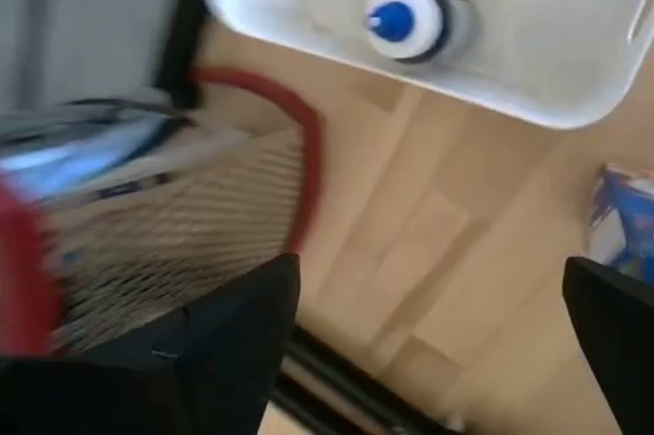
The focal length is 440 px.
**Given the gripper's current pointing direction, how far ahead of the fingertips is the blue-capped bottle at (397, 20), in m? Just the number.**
0.077

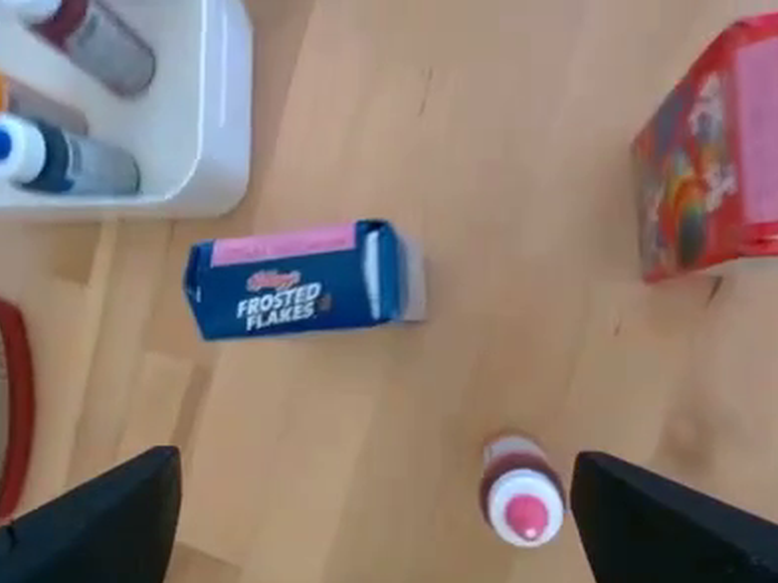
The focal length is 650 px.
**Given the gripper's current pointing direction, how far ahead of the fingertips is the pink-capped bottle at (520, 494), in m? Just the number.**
0.115

